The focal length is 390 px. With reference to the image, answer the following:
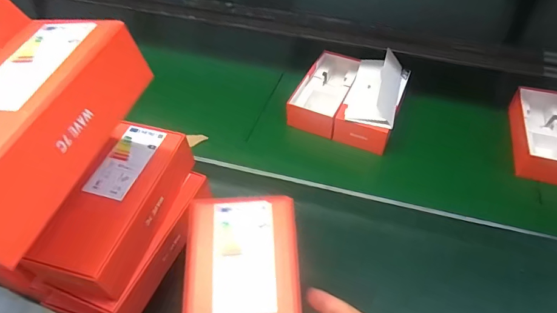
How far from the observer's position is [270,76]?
2.706ft

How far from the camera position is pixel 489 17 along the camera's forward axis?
126.7cm

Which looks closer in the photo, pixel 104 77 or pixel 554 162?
pixel 104 77

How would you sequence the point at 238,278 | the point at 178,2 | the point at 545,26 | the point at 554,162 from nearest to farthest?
1. the point at 238,278
2. the point at 554,162
3. the point at 178,2
4. the point at 545,26

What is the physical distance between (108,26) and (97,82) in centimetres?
4.9

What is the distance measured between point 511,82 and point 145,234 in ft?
2.339

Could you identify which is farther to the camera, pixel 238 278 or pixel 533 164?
pixel 533 164

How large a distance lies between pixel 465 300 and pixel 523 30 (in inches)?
43.58

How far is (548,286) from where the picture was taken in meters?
0.489

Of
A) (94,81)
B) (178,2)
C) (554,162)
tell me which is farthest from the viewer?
(178,2)

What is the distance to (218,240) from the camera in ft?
1.145

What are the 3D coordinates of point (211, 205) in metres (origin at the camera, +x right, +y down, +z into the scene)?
(-0.061, 0.044, 0.367)

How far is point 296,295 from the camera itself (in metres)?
0.331

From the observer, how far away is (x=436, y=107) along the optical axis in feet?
2.555

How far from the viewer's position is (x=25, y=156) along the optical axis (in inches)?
10.00

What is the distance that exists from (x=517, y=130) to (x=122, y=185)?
61.3cm

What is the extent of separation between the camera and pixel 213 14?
988mm

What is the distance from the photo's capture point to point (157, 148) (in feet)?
1.505

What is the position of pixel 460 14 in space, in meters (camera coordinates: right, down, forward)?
(0.647, -0.507, 1.314)

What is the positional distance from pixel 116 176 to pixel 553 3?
4.393 ft

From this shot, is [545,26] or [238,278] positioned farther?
[545,26]

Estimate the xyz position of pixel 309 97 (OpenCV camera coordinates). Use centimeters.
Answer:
(5.9, -10.9, 71.6)

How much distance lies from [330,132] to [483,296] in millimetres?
336
